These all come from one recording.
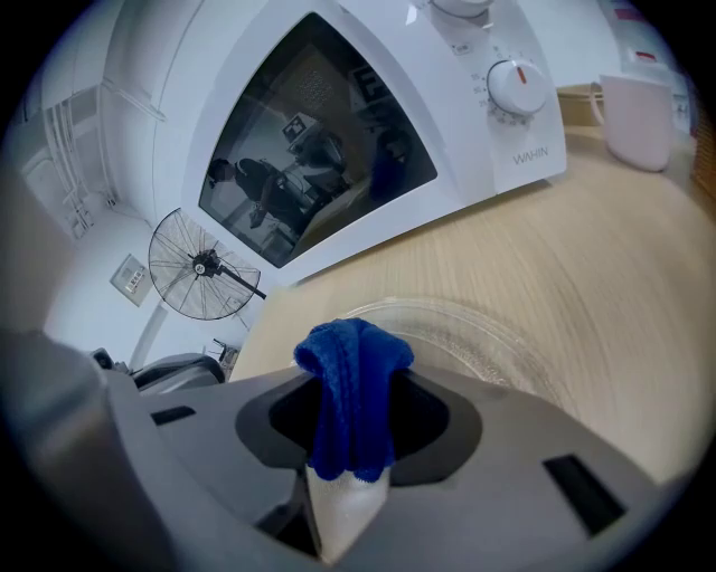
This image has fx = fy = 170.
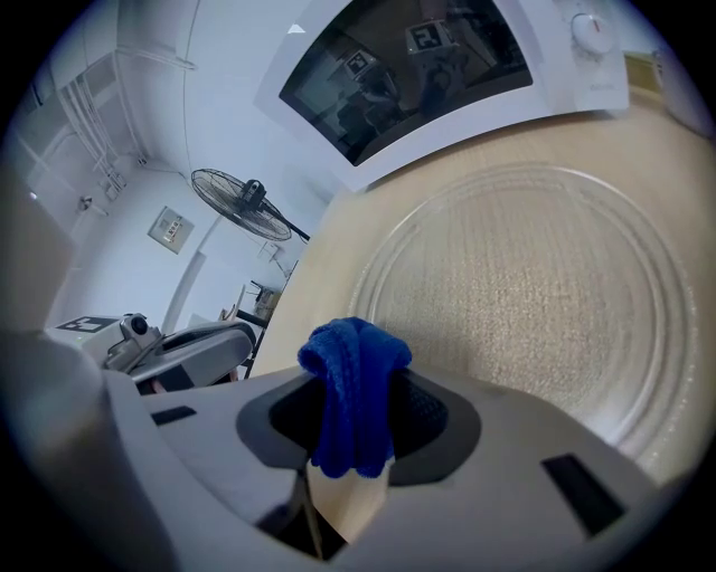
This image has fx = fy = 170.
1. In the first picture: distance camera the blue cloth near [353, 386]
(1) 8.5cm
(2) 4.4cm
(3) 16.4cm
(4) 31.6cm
(1) 8.5cm
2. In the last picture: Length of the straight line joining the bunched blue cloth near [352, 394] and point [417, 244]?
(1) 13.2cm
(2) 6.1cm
(1) 13.2cm
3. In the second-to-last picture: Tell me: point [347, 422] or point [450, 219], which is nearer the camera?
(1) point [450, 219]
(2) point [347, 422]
(2) point [347, 422]
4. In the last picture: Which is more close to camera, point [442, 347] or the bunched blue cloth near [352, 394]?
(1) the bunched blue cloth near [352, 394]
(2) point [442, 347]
(1) the bunched blue cloth near [352, 394]
